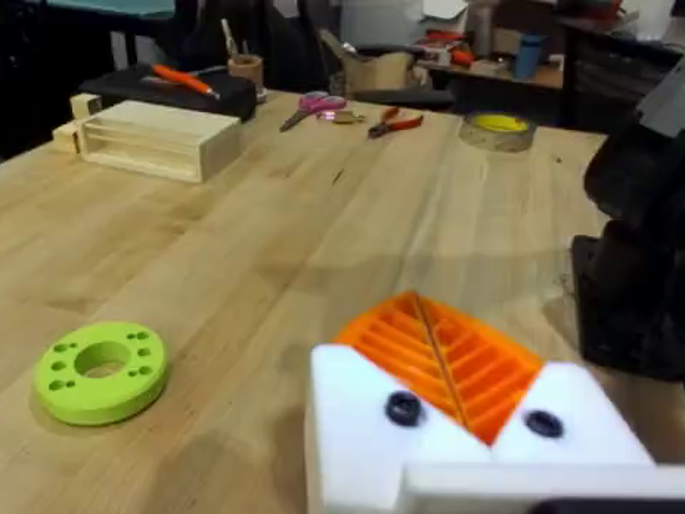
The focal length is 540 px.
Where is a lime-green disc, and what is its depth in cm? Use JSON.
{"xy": [102, 368], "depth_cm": 39.2}
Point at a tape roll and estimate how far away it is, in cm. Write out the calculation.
Pixel: (495, 132)
Edges: (462, 126), (533, 138)
Size in the image = √((533 - 462)² + (138 - 126)²) = 72 px
True size ≈ 10.3 cm
Depth = focal length × true size / size in the image = 540 × 10.3 / 72 = 77.2 cm
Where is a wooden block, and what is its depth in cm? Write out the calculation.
Pixel: (161, 141)
Edges: (80, 128), (238, 153)
Size in the image = √((238 - 80)² + (153 - 128)²) = 160 px
True size ≈ 21.0 cm
Depth = focal length × true size / size in the image = 540 × 21.0 / 160 = 70.9 cm
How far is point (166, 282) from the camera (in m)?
0.491
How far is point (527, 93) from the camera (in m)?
1.977
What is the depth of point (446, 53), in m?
1.923
